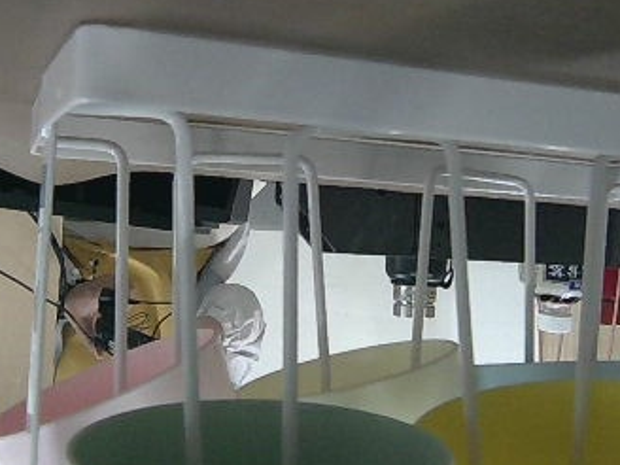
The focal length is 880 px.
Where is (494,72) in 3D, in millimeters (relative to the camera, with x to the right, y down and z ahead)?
(39, -34, 183)

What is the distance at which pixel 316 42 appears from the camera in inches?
6.45

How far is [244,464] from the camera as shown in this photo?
7.84 inches

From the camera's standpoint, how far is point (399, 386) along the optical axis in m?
0.266

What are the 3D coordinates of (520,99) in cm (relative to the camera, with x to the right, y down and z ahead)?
(4.6, -2.9, 19.0)

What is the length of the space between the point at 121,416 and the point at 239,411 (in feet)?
0.085

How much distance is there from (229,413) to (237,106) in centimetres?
7.3

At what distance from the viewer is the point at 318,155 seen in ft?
1.015

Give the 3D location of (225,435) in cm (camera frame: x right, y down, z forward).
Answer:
(-1.9, 4.5, 20.0)

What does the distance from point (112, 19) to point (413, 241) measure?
20.11 inches

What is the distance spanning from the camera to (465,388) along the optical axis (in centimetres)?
21.7

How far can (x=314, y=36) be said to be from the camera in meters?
0.160

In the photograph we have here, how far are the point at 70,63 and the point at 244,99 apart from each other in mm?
34

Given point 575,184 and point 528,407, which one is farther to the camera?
point 575,184

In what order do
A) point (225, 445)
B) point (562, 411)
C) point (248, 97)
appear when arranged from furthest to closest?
point (562, 411) → point (225, 445) → point (248, 97)

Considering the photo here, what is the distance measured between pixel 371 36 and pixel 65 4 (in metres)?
0.054

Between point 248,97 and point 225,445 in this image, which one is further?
point 225,445

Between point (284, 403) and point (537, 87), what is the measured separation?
88 mm

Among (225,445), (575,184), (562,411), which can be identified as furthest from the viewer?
(575,184)

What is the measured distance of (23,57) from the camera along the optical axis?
0.195 m

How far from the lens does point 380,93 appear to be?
0.178 meters

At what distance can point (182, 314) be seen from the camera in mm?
193
